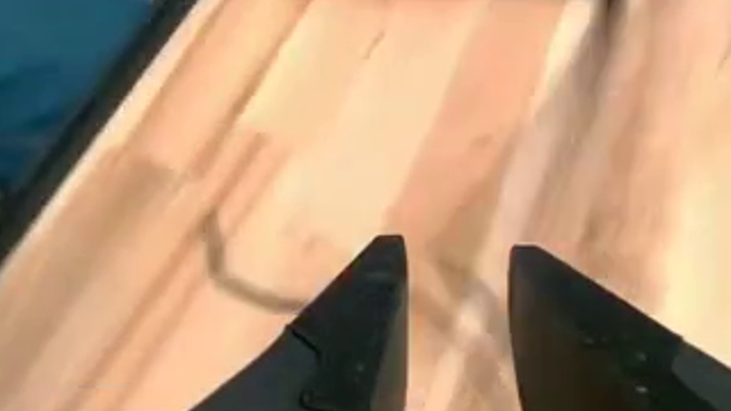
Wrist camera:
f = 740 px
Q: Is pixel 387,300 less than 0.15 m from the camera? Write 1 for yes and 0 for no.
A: 1
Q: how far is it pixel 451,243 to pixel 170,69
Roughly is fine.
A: That's roughly 0.16 m.
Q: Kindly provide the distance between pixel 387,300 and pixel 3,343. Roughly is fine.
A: It's about 0.26 m.
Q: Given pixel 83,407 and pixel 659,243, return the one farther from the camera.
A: Probably pixel 659,243.
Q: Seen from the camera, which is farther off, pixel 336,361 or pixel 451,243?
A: Pixel 451,243, by depth.
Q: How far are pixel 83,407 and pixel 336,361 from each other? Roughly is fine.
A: About 0.26 m apart.
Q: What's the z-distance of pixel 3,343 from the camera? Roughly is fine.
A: Approximately 0.30 m.
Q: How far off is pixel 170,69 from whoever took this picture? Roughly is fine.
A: The camera is 0.37 m from pixel 170,69.
